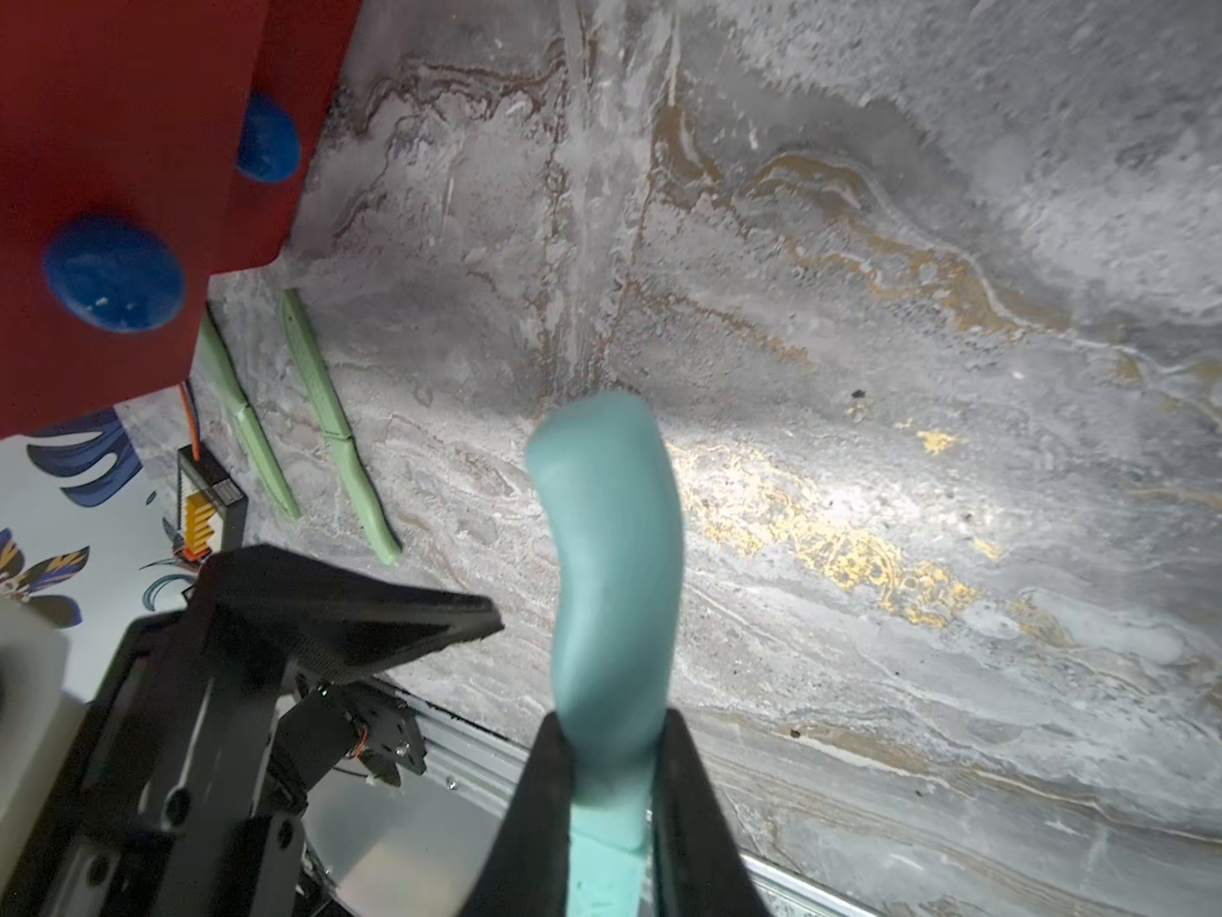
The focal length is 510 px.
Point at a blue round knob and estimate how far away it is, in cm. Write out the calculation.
Location: (113, 272)
Endpoints: (92, 325), (137, 227)
Apparent span = sqrt((137 - 92)^2 + (325 - 227)^2) = 108 px
True span: about 2.9 cm
Distance = focal length * true span / apparent span = 510 * 2.9 / 108 = 13.7 cm
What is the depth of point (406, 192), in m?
0.23
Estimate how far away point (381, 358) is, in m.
0.28
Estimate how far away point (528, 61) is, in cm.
18.4
